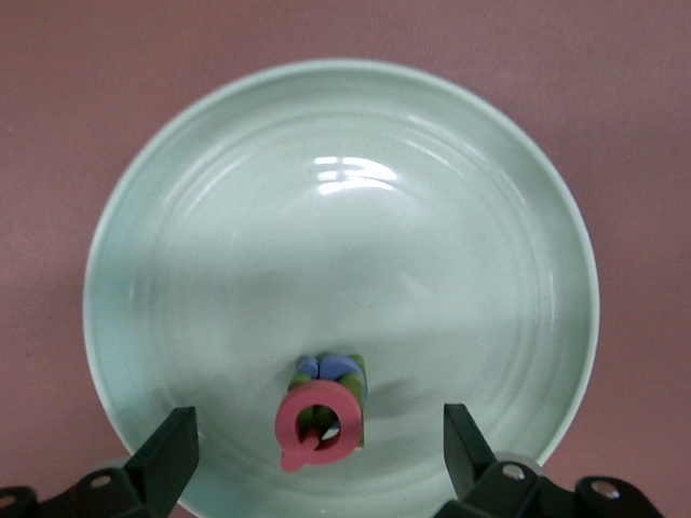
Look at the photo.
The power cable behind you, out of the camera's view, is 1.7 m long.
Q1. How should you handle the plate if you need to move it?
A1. Grip it gently but securely by the rim and keep it level, since it looks glossy and could slip or chip.

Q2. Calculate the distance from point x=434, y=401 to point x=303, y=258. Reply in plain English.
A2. A string stretched from point x=434, y=401 to point x=303, y=258 would measure 8.7 centimetres.

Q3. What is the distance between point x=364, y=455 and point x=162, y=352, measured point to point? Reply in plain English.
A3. Point x=364, y=455 and point x=162, y=352 are 10.1 centimetres apart.

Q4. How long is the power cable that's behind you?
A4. 1.7 m

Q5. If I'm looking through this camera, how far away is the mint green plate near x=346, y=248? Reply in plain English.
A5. In this image, the depth of the mint green plate near x=346, y=248 is roughly 17.6 centimetres.

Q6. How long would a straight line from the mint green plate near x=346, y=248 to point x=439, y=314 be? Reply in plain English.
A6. A string stretched from the mint green plate near x=346, y=248 to point x=439, y=314 would measure 4.9 centimetres.

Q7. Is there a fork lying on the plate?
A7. No, there is no fork on the plate.

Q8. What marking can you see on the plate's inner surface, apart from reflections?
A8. Faint concentric rings run around the inside of the plate.

